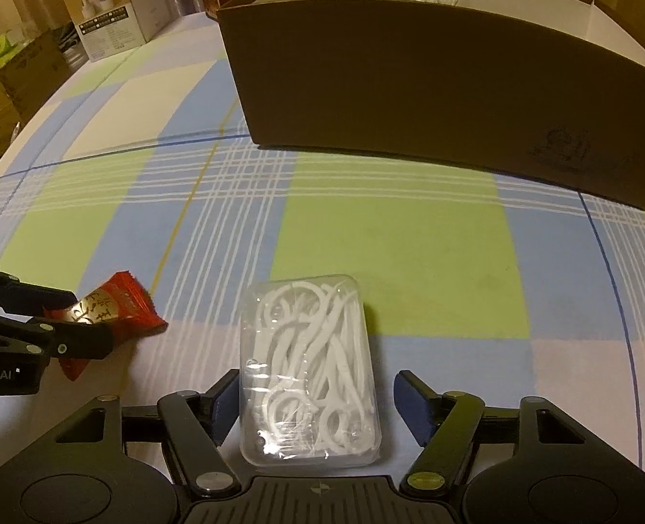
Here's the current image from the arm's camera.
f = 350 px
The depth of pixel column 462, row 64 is 179 mm.
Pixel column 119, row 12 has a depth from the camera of 439 mm.
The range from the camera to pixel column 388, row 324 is 183 mm.
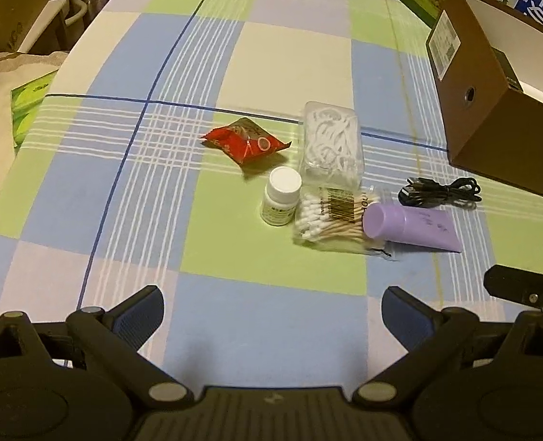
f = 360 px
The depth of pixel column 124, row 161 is 305 mm.
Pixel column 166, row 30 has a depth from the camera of 397 mm.
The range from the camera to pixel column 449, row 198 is 325 mm.
